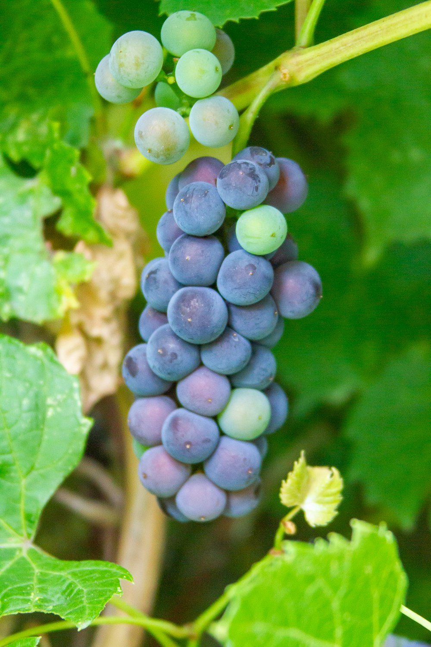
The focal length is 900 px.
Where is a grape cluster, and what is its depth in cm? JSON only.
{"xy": [216, 332], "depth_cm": 24.0}
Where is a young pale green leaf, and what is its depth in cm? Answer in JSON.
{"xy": [313, 491], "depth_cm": 26.3}
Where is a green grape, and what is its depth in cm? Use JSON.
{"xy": [135, 59], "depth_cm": 23.0}
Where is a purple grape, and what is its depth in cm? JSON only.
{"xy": [197, 314], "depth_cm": 23.6}
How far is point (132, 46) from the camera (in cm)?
23.0
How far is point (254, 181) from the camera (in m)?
0.230
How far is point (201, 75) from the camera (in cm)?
23.2
